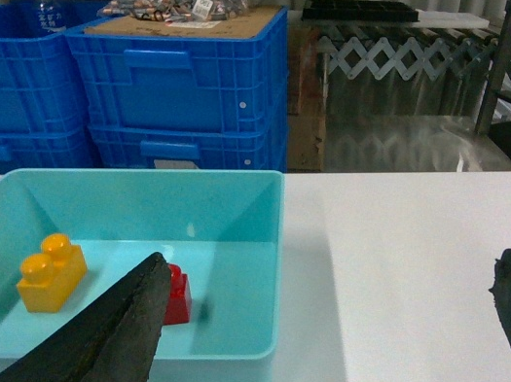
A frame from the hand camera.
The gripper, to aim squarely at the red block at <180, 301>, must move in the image down.
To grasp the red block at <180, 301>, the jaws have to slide left.
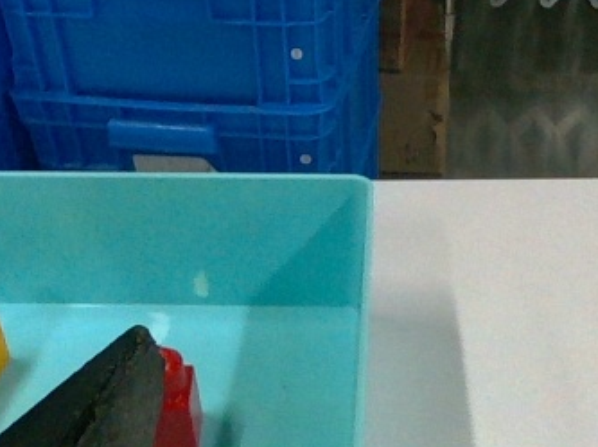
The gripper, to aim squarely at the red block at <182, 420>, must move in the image down.
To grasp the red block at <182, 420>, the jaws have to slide left.
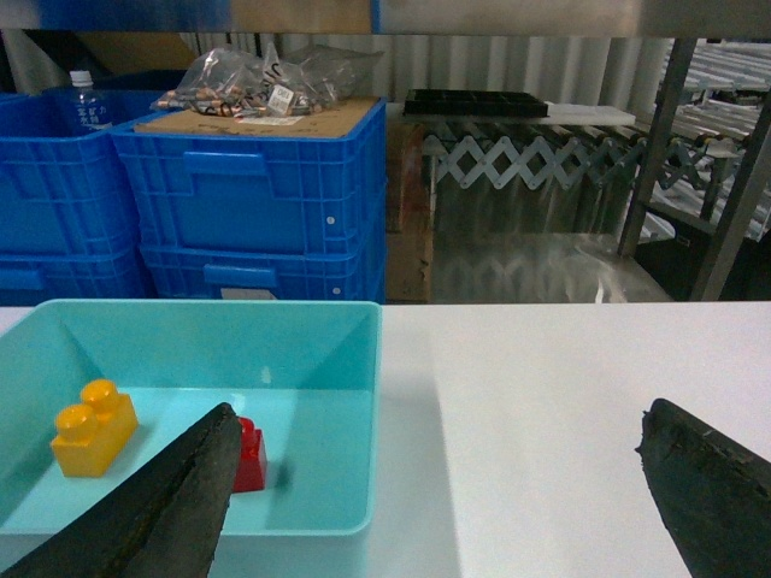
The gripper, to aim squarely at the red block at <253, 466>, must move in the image down.
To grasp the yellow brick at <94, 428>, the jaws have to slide left.
